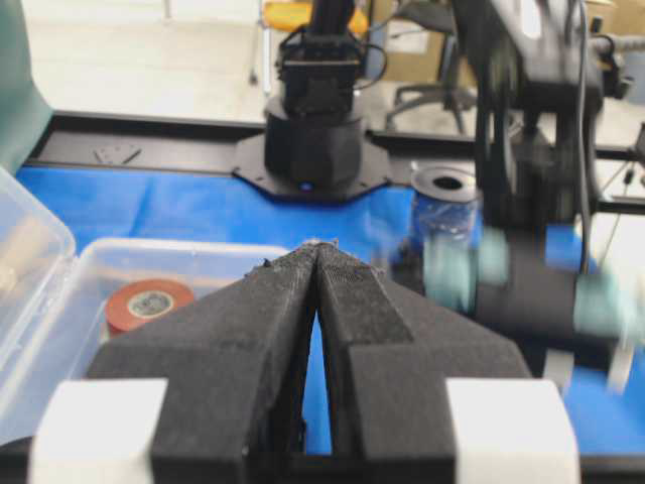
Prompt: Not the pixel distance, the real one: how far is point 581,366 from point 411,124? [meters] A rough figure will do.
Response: Around 2.45 m

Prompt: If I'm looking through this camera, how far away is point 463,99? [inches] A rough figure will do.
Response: Around 103 in

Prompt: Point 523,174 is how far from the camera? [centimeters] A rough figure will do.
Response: Around 36 cm

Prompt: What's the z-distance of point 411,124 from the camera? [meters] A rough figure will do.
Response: Around 2.68 m

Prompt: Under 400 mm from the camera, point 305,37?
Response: No

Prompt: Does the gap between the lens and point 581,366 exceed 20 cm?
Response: Yes

